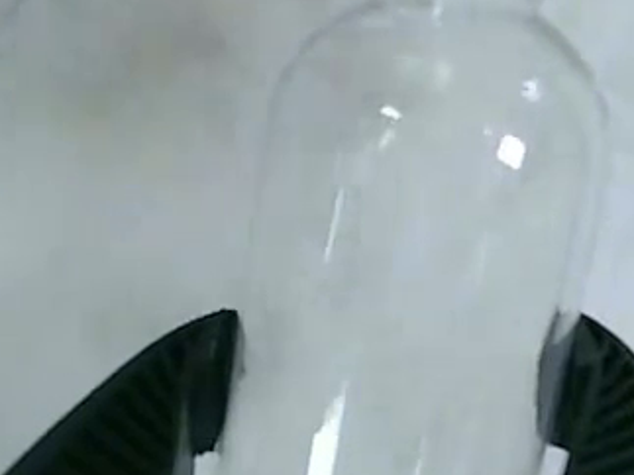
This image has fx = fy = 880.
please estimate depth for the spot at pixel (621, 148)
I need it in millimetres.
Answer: About 174 mm
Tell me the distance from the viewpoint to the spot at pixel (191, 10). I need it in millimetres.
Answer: About 162 mm
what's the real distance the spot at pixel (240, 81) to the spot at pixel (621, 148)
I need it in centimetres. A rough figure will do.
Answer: About 8 cm
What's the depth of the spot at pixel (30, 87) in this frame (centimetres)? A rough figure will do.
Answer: About 16 cm
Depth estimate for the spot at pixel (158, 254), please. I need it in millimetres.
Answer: About 172 mm
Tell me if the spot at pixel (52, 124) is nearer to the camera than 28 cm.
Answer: Yes
